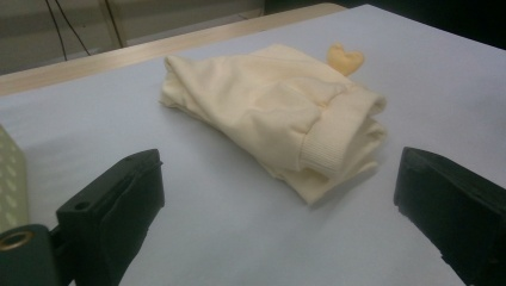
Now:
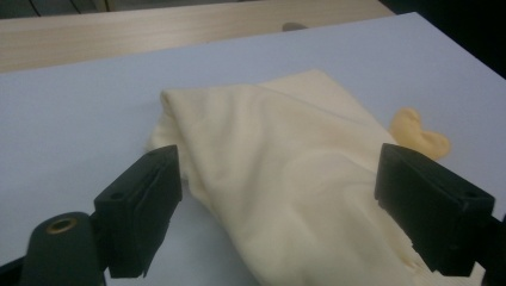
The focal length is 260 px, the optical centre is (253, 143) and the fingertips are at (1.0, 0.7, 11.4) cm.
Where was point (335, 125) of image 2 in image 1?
[285, 64]
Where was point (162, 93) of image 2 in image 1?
[165, 59]
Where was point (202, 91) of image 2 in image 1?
[192, 60]
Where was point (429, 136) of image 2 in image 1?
[349, 55]
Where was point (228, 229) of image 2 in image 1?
[210, 115]
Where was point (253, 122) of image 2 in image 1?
[227, 69]
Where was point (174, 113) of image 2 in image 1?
[174, 70]
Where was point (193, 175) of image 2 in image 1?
[189, 97]
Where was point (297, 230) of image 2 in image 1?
[254, 109]
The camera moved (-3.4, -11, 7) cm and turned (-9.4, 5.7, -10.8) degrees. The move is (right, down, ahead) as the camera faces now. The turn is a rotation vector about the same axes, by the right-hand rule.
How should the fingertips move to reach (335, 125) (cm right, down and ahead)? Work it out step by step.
Match in image 1: (285, 64)
Lens distortion: small
Without the rotation = (285, 64) rotated by (9.4, -5.7, 10.8) degrees = (279, 21)
Shift in y = 21 - 125 = -104 px
Pixels from centre = 21 - 143 = -122 px
Depth = (focal length × move down - pixels from centre × move ahead) / shift = (260 × (-11) - (-122) × 7) / (-104) = (-2860 - (-854)) / (-104) = -2006 / (-104) = 19.3 cm
Right of the camera = (x - centre x) × depth / focal length = (335 - 253) × 19.3 / 260 = 6.1 cm
Down from the camera = (y - centre y) × depth / focal length = (125 - 143) × 19.3 / 260 = -1.3 cm
From the fingertips = (right, down, depth) - fingertips = (6.1, -1.3, 19.3) - (1.0, 0.7, 11.4) = (5.1, -2.0, 7.9) cm
Between the fingers? no
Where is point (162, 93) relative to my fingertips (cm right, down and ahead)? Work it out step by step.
Match in image 1: (165, 59)
Lens distortion: small
Without the rotation = (165, 59) rotated by (9.4, -5.7, 10.8) degrees = (151, -15)
Shift in y = -15 - 93 = -108 px
Pixels from centre = -15 - 143 = -158 px
Depth = (focal length × move down - pixels from centre × move ahead) / shift = (260 × (-11) - (-158) × 7) / (-108) = (-2860 - (-1106)) / (-108) = -1754 / (-108) = 16.2 cm
Right of the camera = (x - centre x) × depth / focal length = (162 - 253) × 16.2 / 260 = -5.7 cm
Down from the camera = (y - centre y) × depth / focal length = (93 - 143) × 16.2 / 260 = -3.1 cm
From the fingertips = (right, down, depth) - fingertips = (-5.7, -3.1, 16.2) - (1.0, 0.7, 11.4) = (-6.7, -3.8, 4.8) cm
Between the fingers? no
